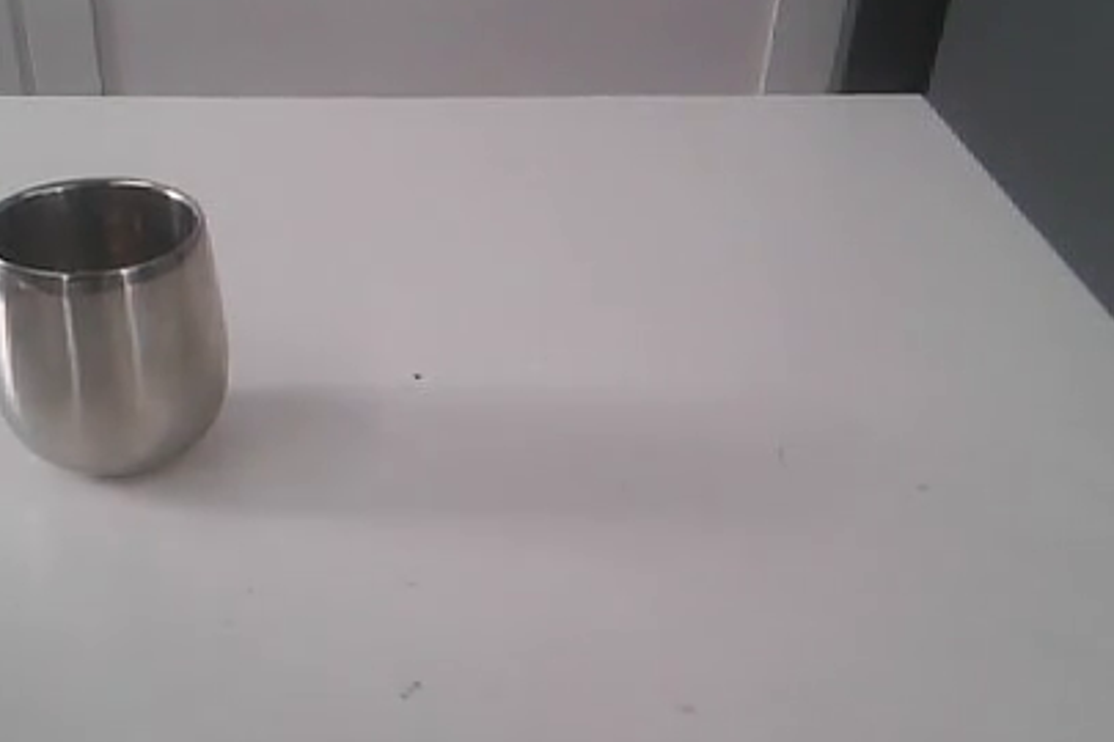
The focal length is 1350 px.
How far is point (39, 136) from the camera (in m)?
0.674
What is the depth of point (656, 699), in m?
0.354
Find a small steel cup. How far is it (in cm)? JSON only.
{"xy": [100, 281], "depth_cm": 38.6}
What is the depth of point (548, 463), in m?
0.442
